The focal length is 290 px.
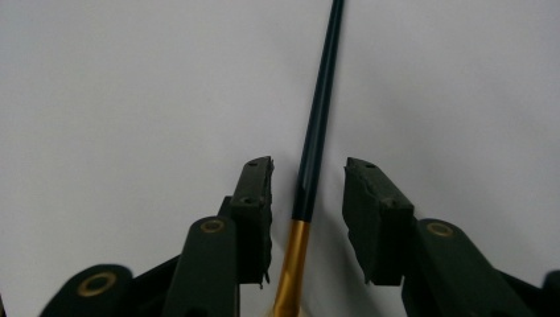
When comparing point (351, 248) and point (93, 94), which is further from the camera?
point (93, 94)

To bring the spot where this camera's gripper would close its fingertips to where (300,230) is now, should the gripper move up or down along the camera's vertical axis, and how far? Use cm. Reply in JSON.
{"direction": "down", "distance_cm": 1.9}

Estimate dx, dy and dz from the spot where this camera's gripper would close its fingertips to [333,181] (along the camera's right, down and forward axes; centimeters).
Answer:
(1.2, 0.2, 0.0)

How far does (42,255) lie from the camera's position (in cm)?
11.8

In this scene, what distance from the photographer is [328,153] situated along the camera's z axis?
11.5 cm

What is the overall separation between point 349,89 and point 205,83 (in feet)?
0.209

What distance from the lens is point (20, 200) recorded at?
0.125 m

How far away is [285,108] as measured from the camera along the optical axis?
0.122m

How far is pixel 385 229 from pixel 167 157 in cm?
9.4

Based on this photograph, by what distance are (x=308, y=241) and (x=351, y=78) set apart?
0.228ft

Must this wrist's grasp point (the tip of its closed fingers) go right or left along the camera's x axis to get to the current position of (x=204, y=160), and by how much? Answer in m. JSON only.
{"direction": "left", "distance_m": 0.041}

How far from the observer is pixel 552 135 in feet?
0.352

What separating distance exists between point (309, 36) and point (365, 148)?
0.188 feet

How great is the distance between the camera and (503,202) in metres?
0.103

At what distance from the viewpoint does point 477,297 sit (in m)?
0.045

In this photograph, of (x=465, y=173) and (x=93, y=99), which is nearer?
(x=465, y=173)

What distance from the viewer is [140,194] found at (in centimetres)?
12.0

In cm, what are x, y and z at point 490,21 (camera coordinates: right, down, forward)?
(9.0, -5.8, 12.1)

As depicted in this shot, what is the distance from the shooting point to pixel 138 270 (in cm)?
11.3

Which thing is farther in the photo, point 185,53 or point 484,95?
point 185,53

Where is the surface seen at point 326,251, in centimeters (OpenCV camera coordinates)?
(1.7, 3.5, 10.6)

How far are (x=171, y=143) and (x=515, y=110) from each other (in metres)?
0.140

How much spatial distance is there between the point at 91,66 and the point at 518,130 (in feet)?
0.619

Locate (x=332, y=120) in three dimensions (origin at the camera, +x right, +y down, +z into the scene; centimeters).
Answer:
(2.2, -1.6, 11.9)

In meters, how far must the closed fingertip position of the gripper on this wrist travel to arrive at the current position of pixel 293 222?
0.019
